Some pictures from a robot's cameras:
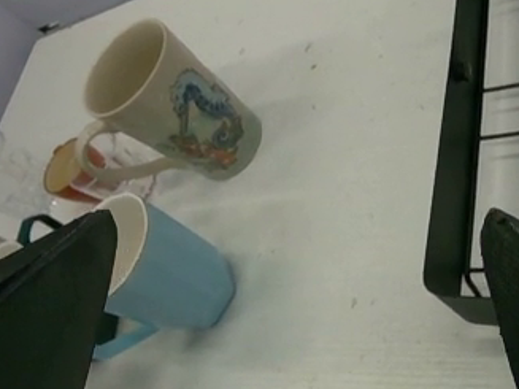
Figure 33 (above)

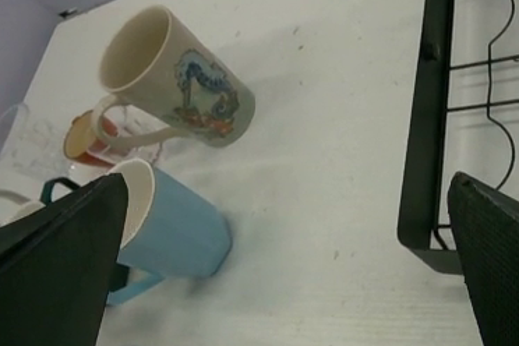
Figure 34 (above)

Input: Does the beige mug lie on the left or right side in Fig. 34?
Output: left
